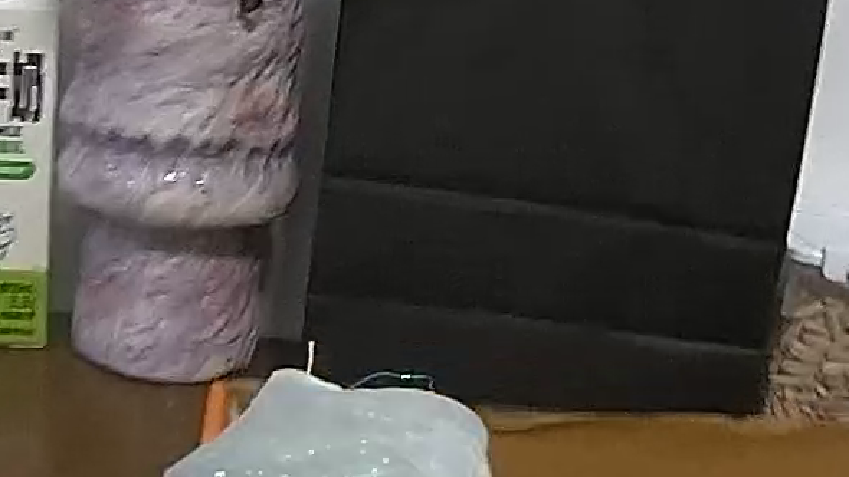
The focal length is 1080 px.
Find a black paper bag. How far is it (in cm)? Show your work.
Pixel: (582, 28)
Endpoints: (332, 82), (800, 156)
Apparent size = sqrt((800 - 332)^2 + (156 - 82)^2) = 474 px
Real size: about 25.5 cm
Distance from the camera = focal length * real size / apparent size = 1080 * 25.5 / 474 = 58.1 cm
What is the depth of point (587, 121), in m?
0.555
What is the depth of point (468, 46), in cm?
54.8
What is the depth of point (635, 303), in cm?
57.8
